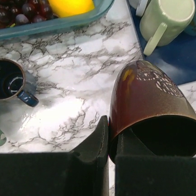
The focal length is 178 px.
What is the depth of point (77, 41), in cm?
36.5
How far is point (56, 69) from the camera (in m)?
0.352
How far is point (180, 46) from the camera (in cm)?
40.6
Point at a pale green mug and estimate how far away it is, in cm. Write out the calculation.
Location: (168, 10)
Opposite edges: (148, 5), (179, 34)
Size in pixels = √((179 − 148)² + (34 − 5)²) = 42 px
Physical size ≈ 8.0 cm
Distance from the camera = focal length × physical size ÷ size in pixels = 178 × 8.0 ÷ 42 = 33.9 cm
